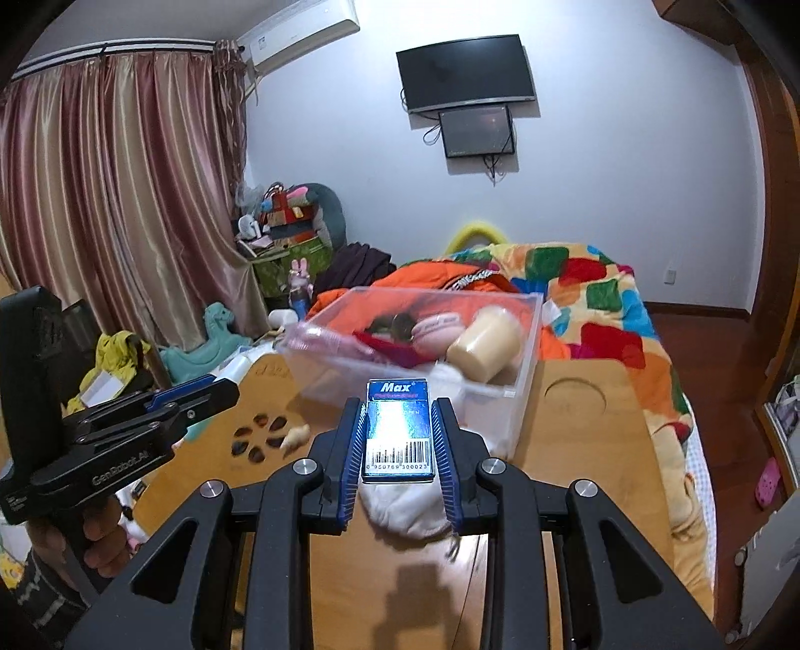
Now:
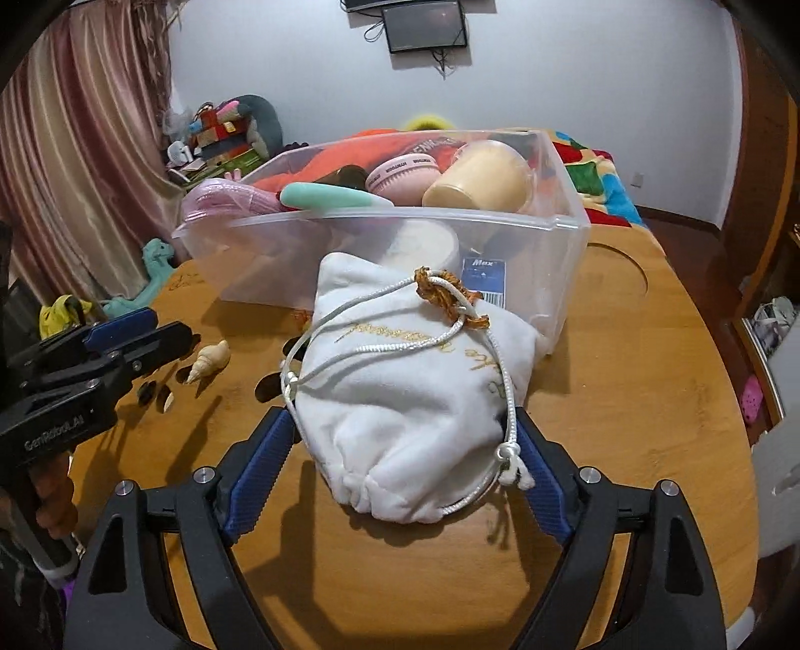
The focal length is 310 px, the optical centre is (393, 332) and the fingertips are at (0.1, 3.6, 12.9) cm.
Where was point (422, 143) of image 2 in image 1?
[453, 302]
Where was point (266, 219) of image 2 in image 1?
[346, 361]
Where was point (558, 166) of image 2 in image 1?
[532, 334]
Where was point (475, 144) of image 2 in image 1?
[487, 309]
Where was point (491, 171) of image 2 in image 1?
[492, 336]
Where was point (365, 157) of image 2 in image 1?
[414, 308]
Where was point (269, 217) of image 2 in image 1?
[348, 360]
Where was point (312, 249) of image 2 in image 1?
[369, 376]
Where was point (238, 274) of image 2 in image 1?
[316, 379]
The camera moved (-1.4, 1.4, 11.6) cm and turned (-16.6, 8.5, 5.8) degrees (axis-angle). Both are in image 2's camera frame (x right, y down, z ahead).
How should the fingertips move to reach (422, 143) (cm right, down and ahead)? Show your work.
In image 1: (453, 302)
Lens distortion: too large to triangulate
Depth ≈ 22.5 cm
Right of the camera ≈ 2.4 cm
Down from the camera ≈ -15.8 cm
From the fingertips = (right, down, depth) - fingertips = (2.4, -15.8, 22.5) - (0.1, 3.6, 12.9) = (2.3, -19.4, 9.6) cm
Would closing now pinch that exact spot? no
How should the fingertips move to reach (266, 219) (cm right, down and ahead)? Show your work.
In image 1: (346, 361)
Lens distortion: too large to triangulate
Depth ≈ 14.3 cm
Right of the camera ≈ -6.6 cm
Down from the camera ≈ -5.8 cm
From the fingertips = (right, down, depth) - fingertips = (-6.6, -5.8, 14.3) - (0.1, 3.6, 12.9) = (-6.7, -9.4, 1.4) cm
Would closing now pinch that exact spot? no
